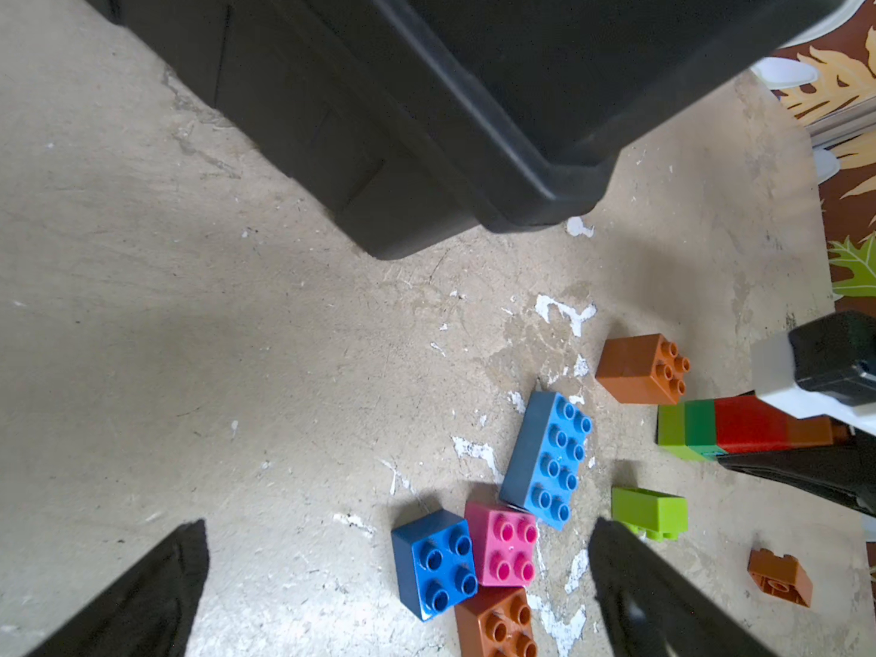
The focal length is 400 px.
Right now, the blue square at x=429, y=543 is 9.5 cm from the gripper tips.
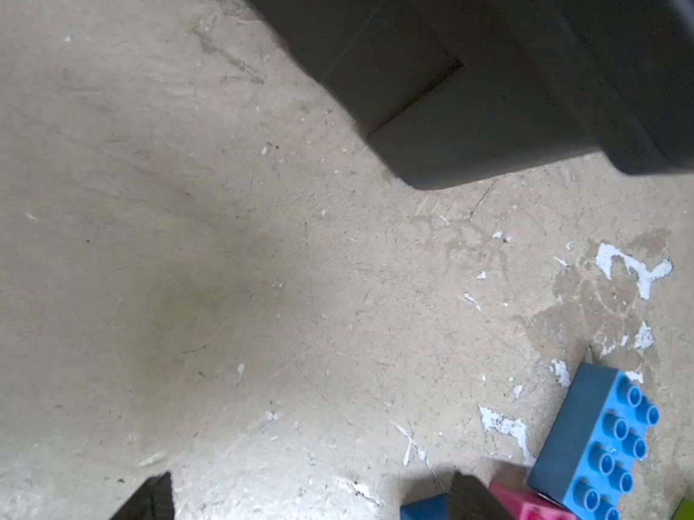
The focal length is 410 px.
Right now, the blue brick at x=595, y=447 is 15.3 cm from the gripper tips.
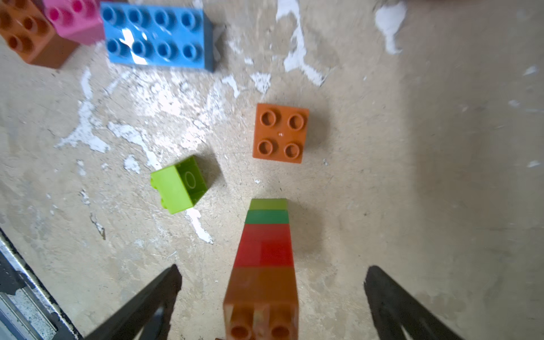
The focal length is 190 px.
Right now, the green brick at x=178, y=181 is 8.7 cm from the gripper tips.
